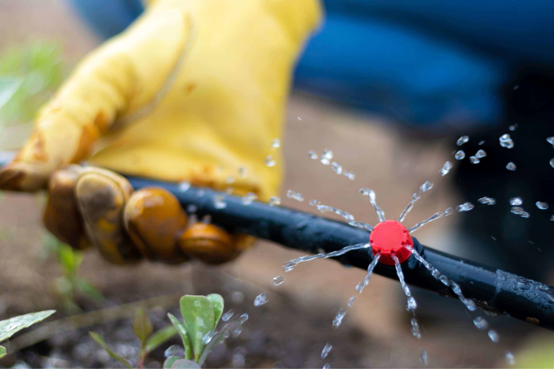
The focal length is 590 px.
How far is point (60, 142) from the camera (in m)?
0.296
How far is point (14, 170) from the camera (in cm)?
28.1
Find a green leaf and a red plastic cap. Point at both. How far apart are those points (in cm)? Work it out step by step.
Green leaf: pixel (197, 320), depth ≈ 19.6 cm
Red plastic cap: pixel (390, 242), depth ≈ 20.5 cm
Difference across the image ≈ 7.0 cm
Depth difference = 20.5 - 19.6 = 0.9 cm
Straight-line distance = √(difference across the image² + depth difference²) = √(7.0² + 0.9²) = 7.1 cm
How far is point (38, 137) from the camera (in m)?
0.293
